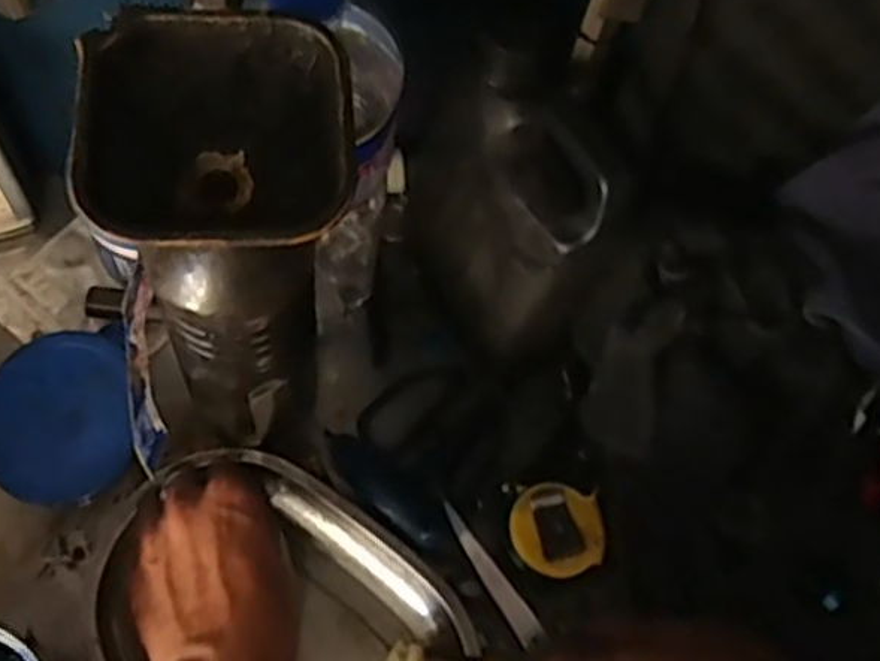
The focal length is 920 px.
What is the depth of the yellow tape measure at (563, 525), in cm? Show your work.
Edge pixels: (508, 529), (605, 529)
Physical size ≈ 5.7 cm
Size in the image = 605 - 508 = 97 px
Depth = focal length × physical size / size in the image = 920 × 5.7 / 97 = 54.1 cm
